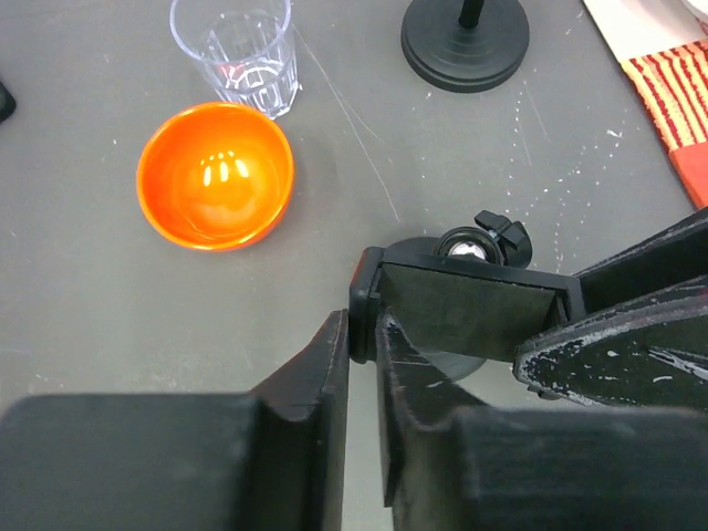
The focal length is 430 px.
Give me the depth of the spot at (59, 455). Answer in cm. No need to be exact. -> Estimated at 3 cm.
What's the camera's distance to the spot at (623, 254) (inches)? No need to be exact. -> It's 5 in away.
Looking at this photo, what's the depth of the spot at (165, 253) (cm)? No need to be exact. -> Maybe 35 cm.
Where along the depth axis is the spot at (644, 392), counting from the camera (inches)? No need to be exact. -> Its depth is about 4 in.
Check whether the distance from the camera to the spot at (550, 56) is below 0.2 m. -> Nope
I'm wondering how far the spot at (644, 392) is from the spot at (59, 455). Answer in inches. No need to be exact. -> Best guess: 5 in.
